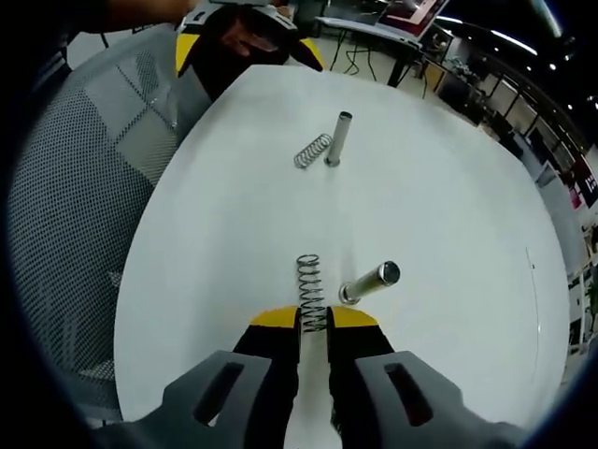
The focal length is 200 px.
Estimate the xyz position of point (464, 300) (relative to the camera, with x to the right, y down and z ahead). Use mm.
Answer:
(155, 77, 136)

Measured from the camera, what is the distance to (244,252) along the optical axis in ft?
0.451

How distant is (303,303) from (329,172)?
4.89 inches

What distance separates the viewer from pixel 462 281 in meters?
0.146

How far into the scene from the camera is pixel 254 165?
183 millimetres

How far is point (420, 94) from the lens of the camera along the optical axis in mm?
2642

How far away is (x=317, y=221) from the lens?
15.9cm

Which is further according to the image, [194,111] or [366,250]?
[194,111]

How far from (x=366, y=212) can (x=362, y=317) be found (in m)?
0.103

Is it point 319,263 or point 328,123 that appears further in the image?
point 328,123

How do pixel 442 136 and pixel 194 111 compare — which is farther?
pixel 442 136

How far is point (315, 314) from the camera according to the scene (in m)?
0.122

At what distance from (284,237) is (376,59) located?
16.927ft

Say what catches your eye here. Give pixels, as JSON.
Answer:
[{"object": "mesh chair", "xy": [85, 187]}]

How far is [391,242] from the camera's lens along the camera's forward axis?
15.8cm

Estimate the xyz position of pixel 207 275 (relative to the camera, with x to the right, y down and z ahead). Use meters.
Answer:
(-0.069, 0.038, 0.124)

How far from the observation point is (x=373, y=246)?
15.4 cm

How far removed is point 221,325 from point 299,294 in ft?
0.187
